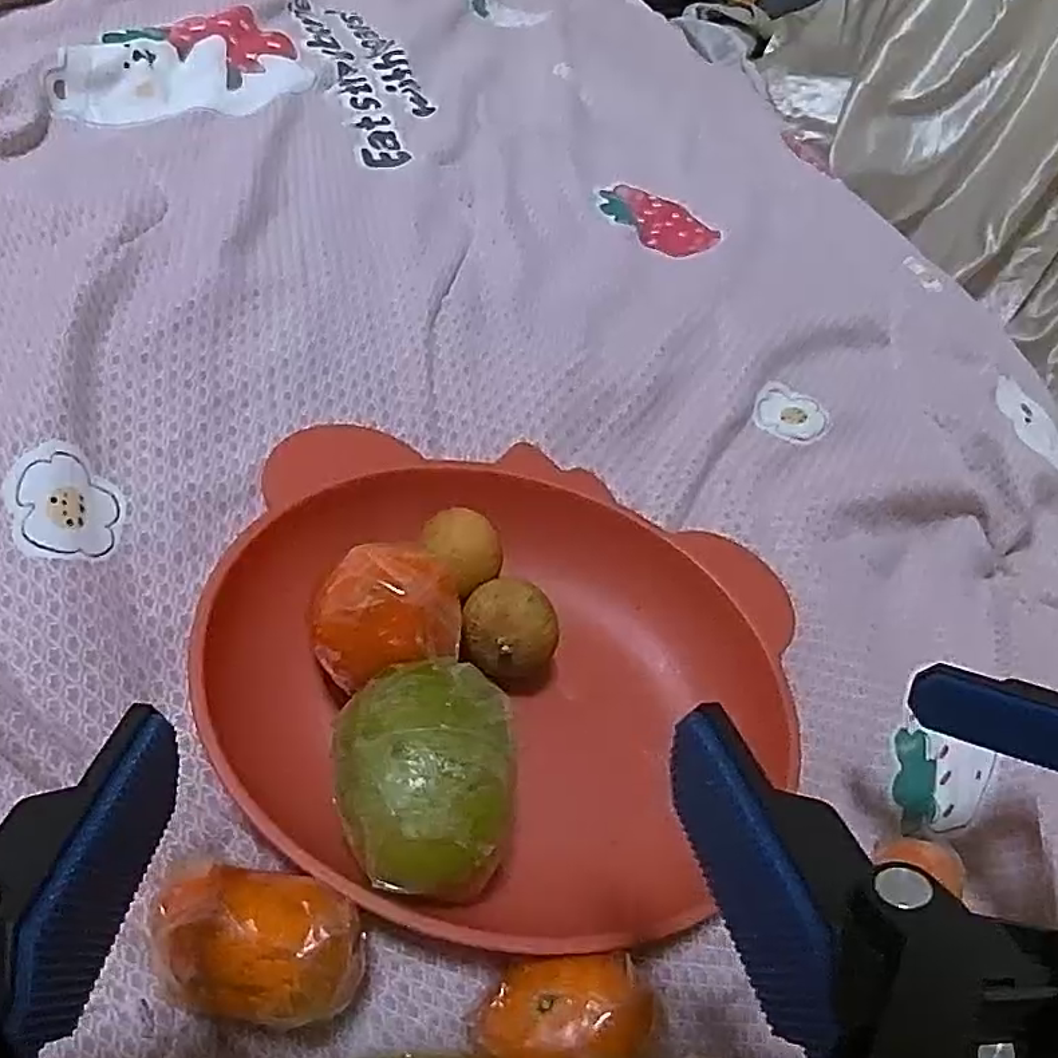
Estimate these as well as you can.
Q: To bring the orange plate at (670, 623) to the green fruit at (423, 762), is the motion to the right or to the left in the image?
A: left
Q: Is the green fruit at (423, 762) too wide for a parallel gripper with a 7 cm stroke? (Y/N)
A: N.
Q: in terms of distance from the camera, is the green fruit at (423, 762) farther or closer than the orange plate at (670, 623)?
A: closer
